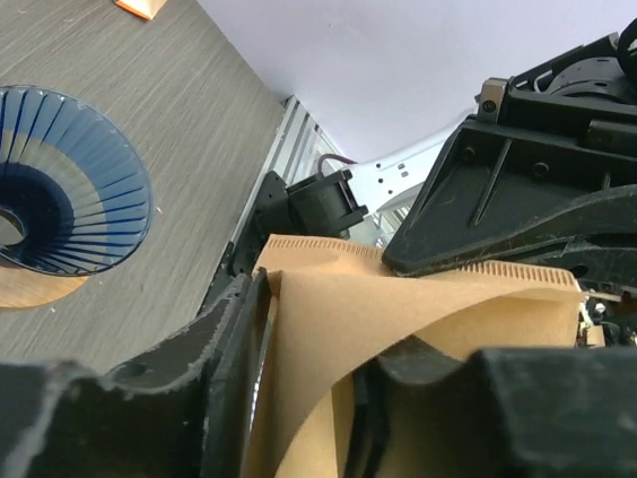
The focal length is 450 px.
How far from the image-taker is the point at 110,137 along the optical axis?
234 mm

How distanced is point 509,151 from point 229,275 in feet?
1.341

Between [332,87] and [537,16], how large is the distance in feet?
1.095

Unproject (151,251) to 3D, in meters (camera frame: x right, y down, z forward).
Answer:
(-0.174, 0.013, 0.458)

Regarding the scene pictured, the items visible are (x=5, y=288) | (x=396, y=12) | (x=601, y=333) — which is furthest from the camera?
(x=601, y=333)

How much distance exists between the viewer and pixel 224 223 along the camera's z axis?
560 mm

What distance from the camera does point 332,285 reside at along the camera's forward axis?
0.115 metres

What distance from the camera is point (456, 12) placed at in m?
0.662

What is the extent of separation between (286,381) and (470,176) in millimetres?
126

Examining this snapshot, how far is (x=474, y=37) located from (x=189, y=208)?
1.684 ft

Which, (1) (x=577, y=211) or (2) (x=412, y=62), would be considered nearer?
(1) (x=577, y=211)

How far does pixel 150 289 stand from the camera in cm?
44.4

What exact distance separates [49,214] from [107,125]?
63mm

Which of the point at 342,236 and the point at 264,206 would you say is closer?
the point at 342,236

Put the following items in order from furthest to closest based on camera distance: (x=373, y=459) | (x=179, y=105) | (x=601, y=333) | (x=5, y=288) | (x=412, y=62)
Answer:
(x=601, y=333)
(x=412, y=62)
(x=179, y=105)
(x=5, y=288)
(x=373, y=459)

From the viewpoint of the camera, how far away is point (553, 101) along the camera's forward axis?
18.8cm

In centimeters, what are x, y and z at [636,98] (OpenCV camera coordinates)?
(15.2, -6.7, 21.4)

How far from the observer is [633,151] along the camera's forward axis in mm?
170

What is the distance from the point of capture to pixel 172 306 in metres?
0.458

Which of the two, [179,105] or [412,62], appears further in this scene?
[412,62]

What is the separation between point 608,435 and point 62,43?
547 millimetres

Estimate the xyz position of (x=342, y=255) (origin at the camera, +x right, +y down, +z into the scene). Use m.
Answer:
(0.009, 0.006, 0.159)

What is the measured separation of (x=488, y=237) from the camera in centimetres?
16.2
